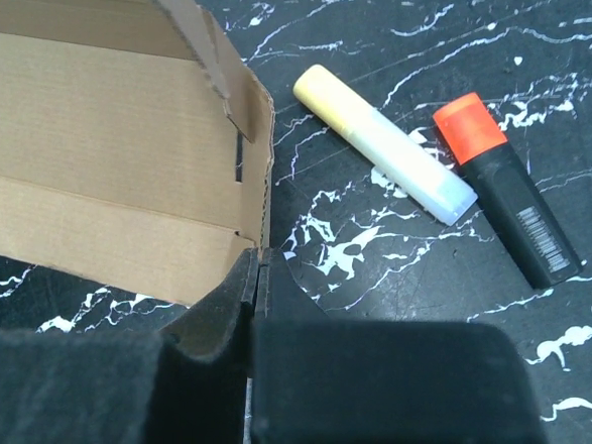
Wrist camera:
Query: please estimate depth for the paper box seen at (62,95)
Result: 19.6 centimetres
Query: Work out how far the marker seen at (519,216) is from the camera's viewpoint.
Result: 21.6 centimetres
Query: The marker seen at (519,216) — real length?
Result: 10.5 centimetres
